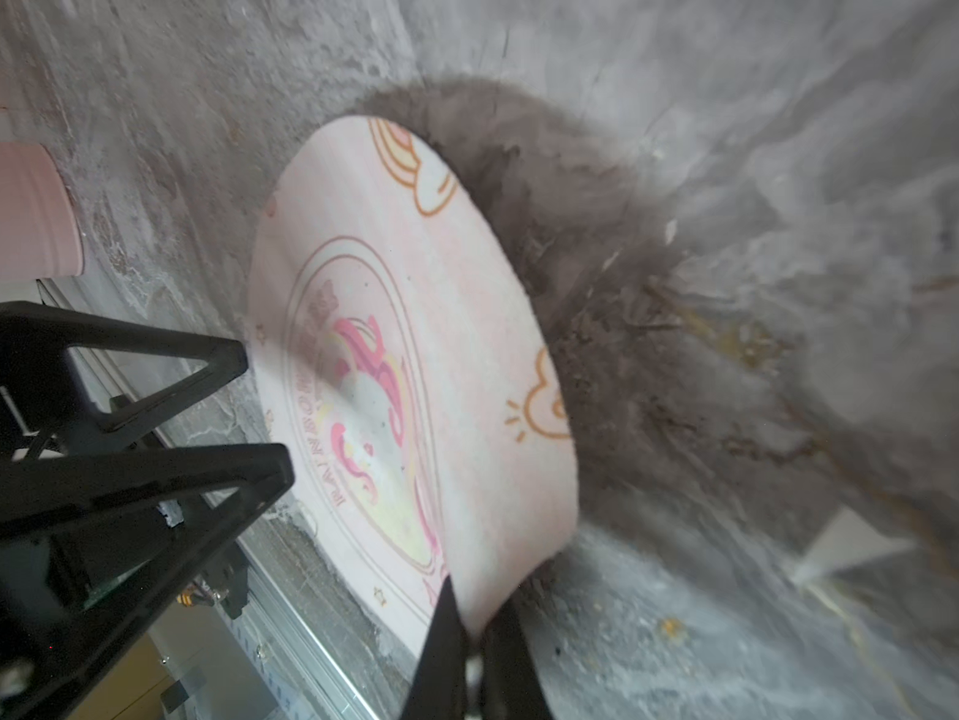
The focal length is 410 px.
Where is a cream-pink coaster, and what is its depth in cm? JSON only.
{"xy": [408, 378], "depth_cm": 11.7}
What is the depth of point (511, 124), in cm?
8.8
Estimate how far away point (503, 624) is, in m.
0.08
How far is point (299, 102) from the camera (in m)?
0.12
